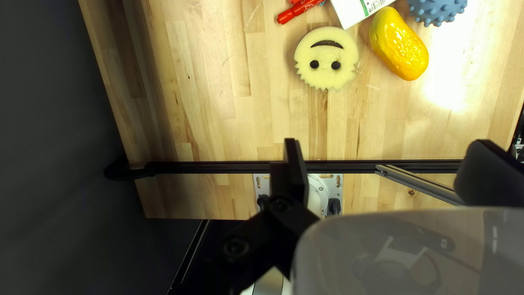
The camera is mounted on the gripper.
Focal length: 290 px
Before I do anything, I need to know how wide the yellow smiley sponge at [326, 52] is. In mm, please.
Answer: around 98 mm
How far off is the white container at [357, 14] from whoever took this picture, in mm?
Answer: around 441 mm
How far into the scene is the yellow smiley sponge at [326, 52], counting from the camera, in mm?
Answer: around 466 mm
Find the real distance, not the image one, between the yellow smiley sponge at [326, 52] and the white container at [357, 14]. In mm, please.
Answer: around 69 mm
